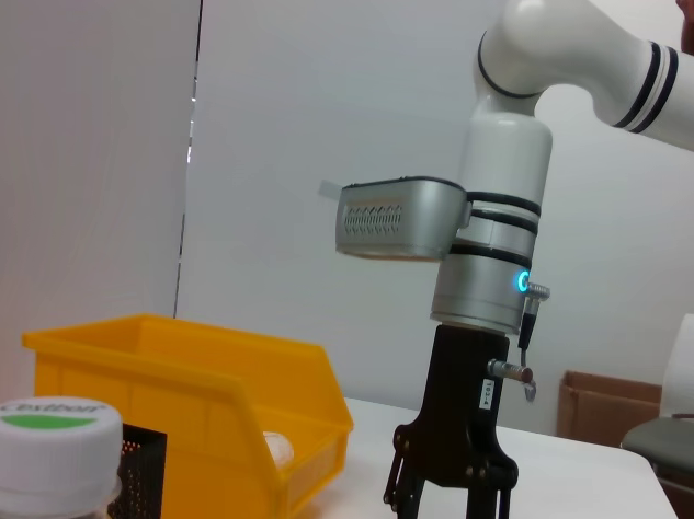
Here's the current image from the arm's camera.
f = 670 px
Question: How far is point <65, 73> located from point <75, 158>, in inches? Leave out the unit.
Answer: 3.2

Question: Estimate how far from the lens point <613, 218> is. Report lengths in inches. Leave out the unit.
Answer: 101.0

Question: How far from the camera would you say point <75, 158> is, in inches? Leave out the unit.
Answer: 26.3

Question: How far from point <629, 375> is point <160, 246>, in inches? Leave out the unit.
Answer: 88.3

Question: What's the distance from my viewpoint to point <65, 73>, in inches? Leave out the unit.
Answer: 25.1

